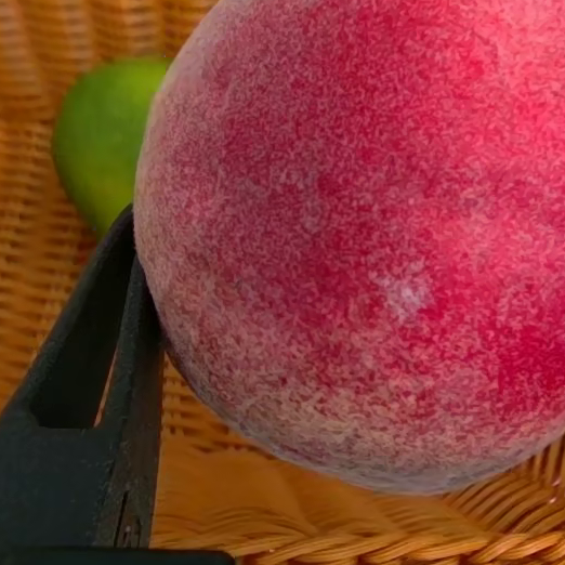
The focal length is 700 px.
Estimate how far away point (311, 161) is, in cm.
7.5
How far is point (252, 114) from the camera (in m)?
0.079
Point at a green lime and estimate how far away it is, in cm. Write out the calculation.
Pixel: (100, 127)
Endpoints: (79, 211), (121, 60)
Span in the image = sqrt((121 - 79)^2 + (211 - 60)^2) = 157 px
True span ≈ 4.9 cm
Depth = focal length * true span / span in the image = 700 * 4.9 / 157 = 21.8 cm
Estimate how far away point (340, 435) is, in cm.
8.1
